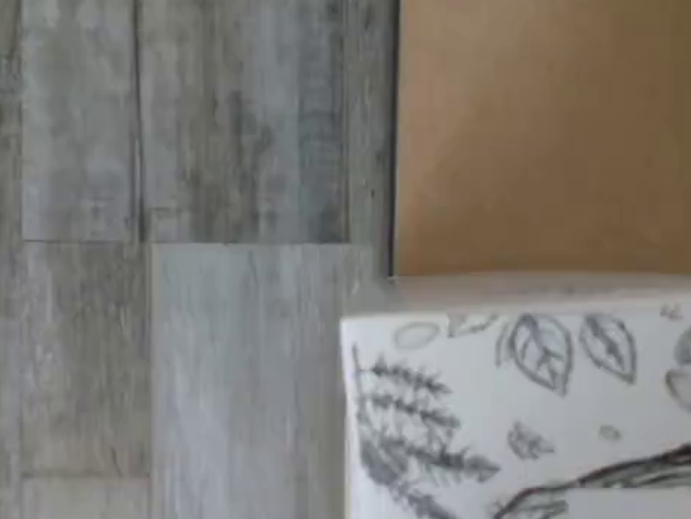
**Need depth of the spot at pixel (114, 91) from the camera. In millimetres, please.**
~369 mm

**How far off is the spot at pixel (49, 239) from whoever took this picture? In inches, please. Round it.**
~15 in

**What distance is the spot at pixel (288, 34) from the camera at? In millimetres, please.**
~369 mm

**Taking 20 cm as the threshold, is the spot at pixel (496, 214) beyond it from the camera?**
yes

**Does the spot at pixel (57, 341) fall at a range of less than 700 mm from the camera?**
yes

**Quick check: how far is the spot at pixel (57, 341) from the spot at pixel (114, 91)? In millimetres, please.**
~106 mm

